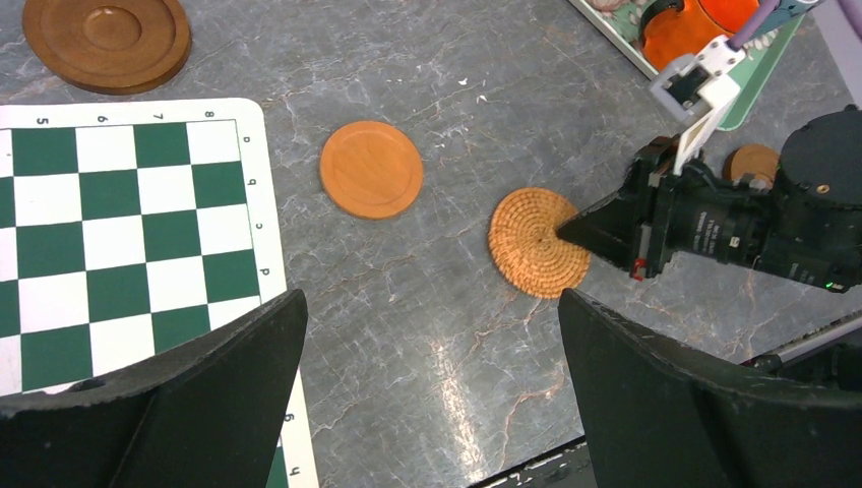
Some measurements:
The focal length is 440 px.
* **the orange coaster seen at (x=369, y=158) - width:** 9 centimetres
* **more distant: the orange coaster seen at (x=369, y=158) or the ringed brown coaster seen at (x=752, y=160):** the ringed brown coaster
